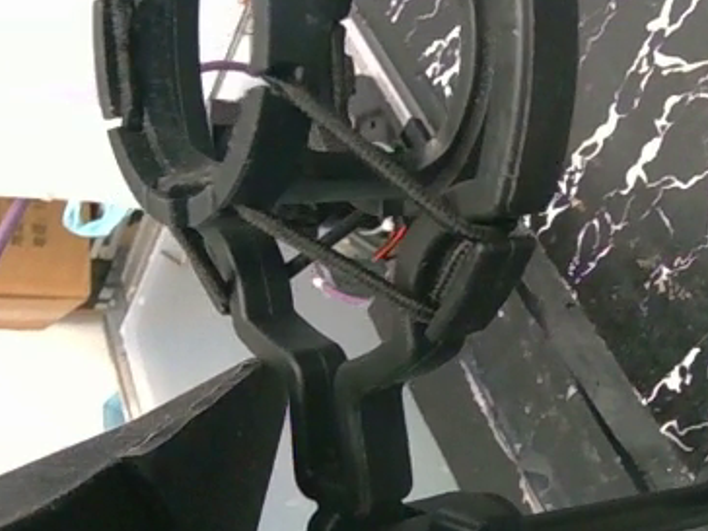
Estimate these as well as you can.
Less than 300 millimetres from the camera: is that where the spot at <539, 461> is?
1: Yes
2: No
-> 2
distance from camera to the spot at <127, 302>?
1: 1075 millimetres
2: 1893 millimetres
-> 1
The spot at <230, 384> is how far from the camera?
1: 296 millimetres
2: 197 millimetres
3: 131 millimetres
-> 3
